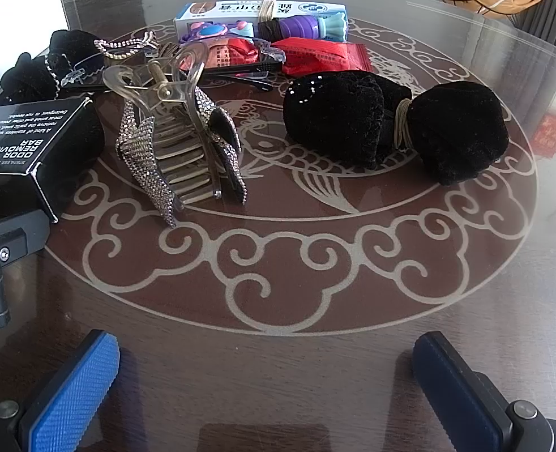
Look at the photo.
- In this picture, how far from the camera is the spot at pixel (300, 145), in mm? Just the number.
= 178
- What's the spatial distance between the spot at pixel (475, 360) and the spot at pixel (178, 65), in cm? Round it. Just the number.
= 17
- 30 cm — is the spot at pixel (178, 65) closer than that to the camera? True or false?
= true
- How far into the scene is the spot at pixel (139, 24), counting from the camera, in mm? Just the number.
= 302
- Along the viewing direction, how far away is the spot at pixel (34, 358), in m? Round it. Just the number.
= 0.10
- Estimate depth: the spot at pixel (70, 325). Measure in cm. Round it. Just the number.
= 11
